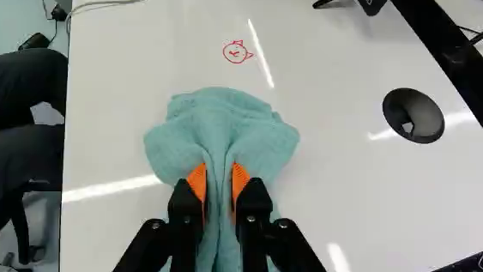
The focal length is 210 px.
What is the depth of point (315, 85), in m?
0.318
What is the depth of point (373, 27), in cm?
36.0
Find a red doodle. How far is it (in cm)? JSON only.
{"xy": [236, 53], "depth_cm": 34.2}
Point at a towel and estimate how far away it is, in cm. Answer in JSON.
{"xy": [217, 126], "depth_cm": 20.5}
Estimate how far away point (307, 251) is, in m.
0.106
